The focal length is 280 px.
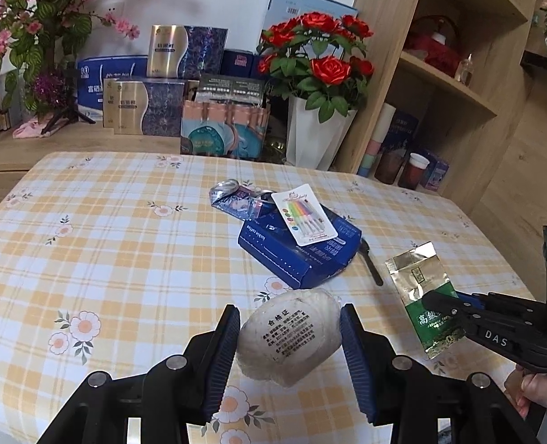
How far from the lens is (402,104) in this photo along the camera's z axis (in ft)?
2.987

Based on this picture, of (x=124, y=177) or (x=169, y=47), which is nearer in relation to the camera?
(x=124, y=177)

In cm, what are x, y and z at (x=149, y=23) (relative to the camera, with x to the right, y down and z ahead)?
(-42.0, -66.6, 67.7)

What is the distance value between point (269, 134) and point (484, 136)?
70.4 cm

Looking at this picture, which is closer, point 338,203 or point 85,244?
point 85,244

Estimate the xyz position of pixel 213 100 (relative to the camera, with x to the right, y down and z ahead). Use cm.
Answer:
(-15.7, -31.7, 66.4)

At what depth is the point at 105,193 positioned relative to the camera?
0.424 meters

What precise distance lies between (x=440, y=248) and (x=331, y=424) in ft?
1.498

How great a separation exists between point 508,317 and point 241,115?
591mm

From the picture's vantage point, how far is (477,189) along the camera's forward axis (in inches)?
29.81

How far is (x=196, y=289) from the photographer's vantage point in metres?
0.313

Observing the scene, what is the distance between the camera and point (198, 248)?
14.54 inches

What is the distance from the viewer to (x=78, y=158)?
50.3cm

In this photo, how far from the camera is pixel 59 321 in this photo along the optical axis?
224 millimetres

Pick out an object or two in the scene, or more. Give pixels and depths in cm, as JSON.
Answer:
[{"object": "packet", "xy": [418, 272], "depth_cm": 25.2}, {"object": "marker card", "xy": [302, 215], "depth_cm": 42.2}, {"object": "yellow checked tablecloth", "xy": [109, 263], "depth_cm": 30.9}, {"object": "blue coffee box", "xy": [298, 255], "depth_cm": 33.9}, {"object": "crumpled foil wrapper", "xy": [231, 197], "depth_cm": 46.8}]

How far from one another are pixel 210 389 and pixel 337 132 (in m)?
0.664

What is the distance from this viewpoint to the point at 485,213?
757mm

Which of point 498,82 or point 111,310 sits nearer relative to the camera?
point 111,310
